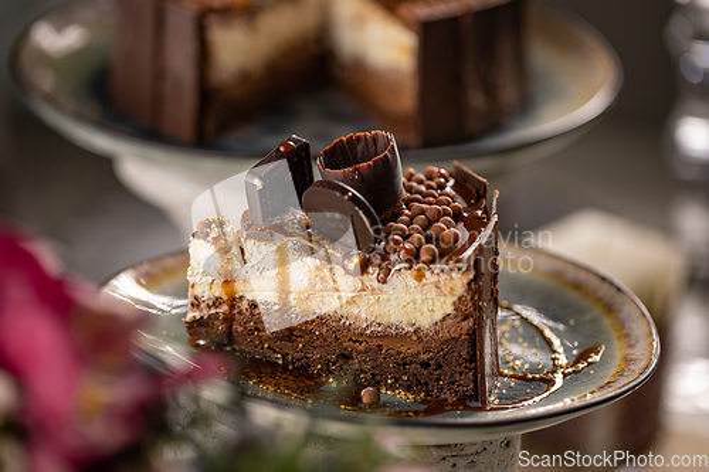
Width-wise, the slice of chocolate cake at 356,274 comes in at 90mm.
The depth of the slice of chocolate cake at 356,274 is 431mm.
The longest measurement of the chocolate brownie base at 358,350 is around 105mm.
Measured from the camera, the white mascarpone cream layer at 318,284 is 440mm away.
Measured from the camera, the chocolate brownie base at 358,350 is 449mm away.
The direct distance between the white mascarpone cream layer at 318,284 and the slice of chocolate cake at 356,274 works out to 17mm.
